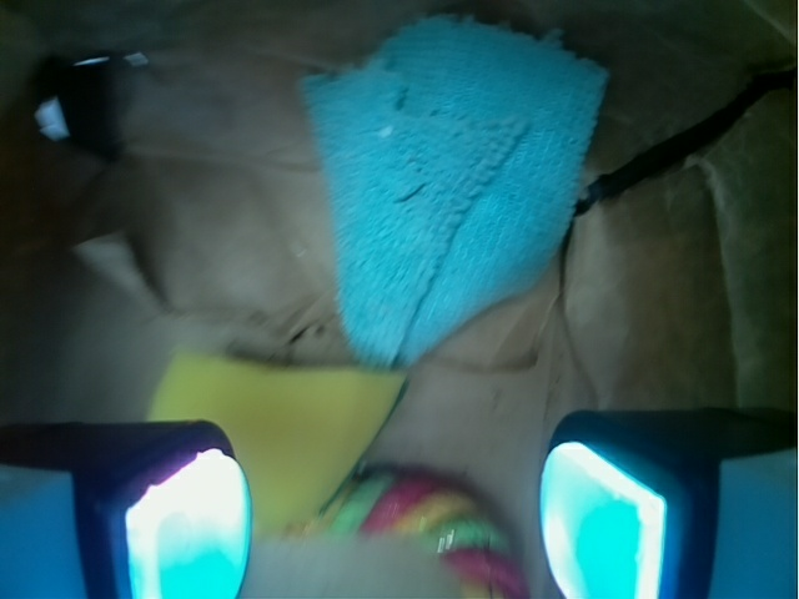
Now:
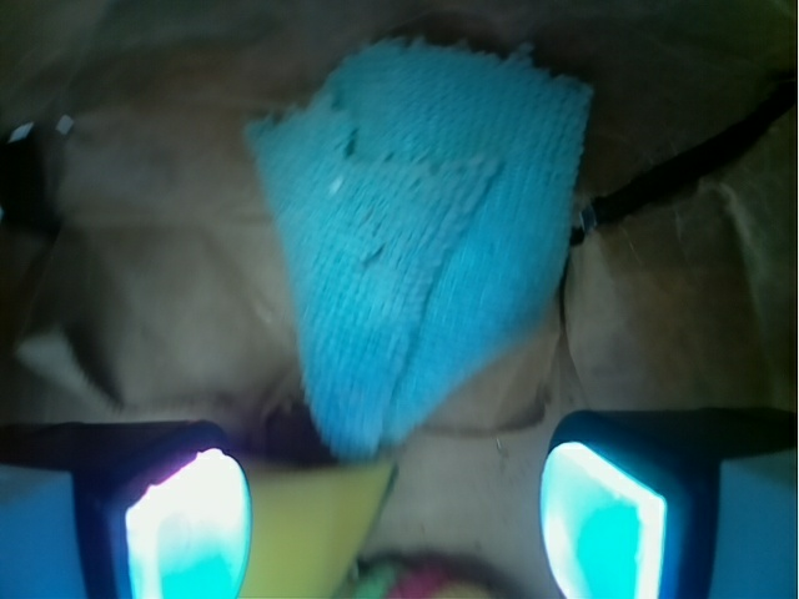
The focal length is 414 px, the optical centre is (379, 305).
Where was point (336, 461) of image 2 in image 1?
[359, 369]
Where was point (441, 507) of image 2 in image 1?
[438, 435]
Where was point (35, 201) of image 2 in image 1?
[100, 125]
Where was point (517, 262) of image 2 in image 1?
[532, 211]
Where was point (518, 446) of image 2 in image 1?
[511, 389]
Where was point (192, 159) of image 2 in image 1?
[250, 102]
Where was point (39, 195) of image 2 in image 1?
[105, 119]
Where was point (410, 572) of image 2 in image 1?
[407, 486]
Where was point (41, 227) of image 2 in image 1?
[102, 150]
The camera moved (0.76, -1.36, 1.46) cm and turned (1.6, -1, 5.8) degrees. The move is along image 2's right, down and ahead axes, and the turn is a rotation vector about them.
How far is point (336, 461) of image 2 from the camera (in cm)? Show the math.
Same point in image 1: (359, 369)
Lens distortion: small
With the camera's turn undone = (359, 369) rotated by (-1.6, 1, -5.8) degrees = (373, 382)
Parallax in y = 382 - 461 = -79 px
Pixels from centre = 382 - 305 = 77 px
Depth = (focal length * move down - pixels from centre * move ahead) / parallax = (414 * (-1.36) - 77 * 1.46) / (-79) = (-563.04 - 112.42) / (-79) = -675.46 / (-79) = 8.6 cm
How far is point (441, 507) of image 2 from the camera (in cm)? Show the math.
Same point in image 1: (438, 435)
Lens distortion: small
With the camera's turn undone = (438, 435) rotated by (-1.6, 1, -5.8) degrees = (460, 441)
Parallax in y = 441 - 507 = -66 px
Pixels from centre = 441 - 305 = 136 px
Depth = (focal length * move down - pixels from centre * move ahead) / parallax = (414 * (-1.36) - 136 * 1.46) / (-66) = (-563.04 - 198.56) / (-66) = -761.6 / (-66) = 11.5 cm
